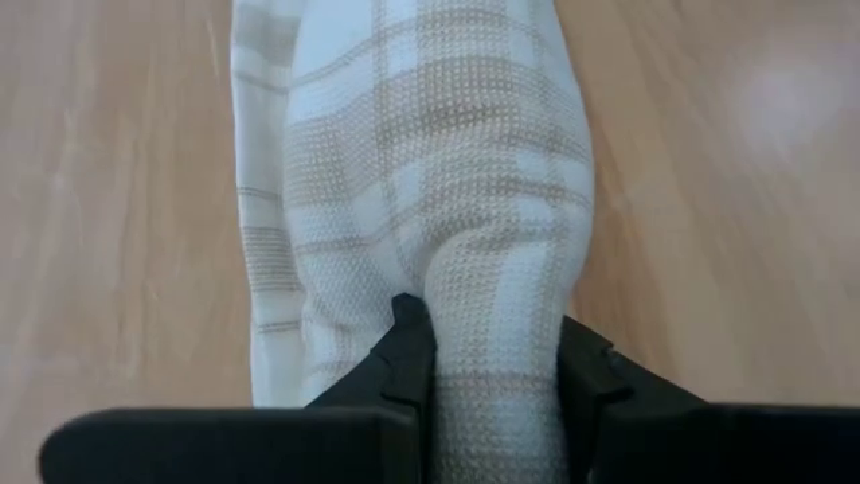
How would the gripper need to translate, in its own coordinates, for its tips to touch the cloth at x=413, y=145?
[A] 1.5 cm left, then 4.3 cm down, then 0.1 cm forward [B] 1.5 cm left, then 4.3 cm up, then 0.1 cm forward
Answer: B
